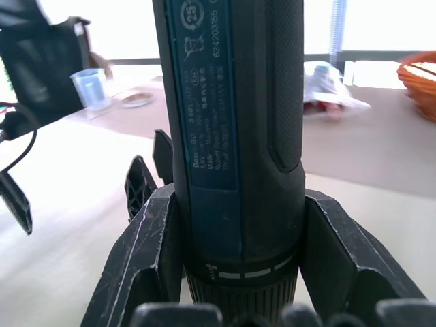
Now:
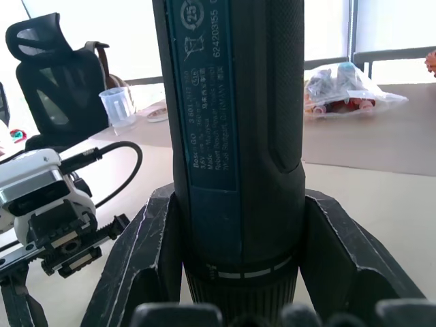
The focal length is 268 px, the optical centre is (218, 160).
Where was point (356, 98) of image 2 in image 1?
[323, 101]
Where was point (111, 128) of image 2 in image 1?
[84, 111]
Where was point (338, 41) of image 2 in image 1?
[323, 38]
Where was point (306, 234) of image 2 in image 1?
on the gripper
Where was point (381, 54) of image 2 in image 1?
[363, 55]
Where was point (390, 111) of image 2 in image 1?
[357, 115]
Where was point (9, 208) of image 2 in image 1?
out of view
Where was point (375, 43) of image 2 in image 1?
[359, 43]
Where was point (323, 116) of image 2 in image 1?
hidden
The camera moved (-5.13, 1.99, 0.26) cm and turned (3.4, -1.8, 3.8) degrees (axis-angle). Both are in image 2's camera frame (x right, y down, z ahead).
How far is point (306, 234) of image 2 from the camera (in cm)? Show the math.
Same point in image 1: it moves with the camera, so can't triangulate
Estimated depth ≈ 7.7 cm
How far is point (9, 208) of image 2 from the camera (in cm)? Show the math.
Same point in image 1: out of view, so can't triangulate
Estimated depth ≈ 18.2 cm
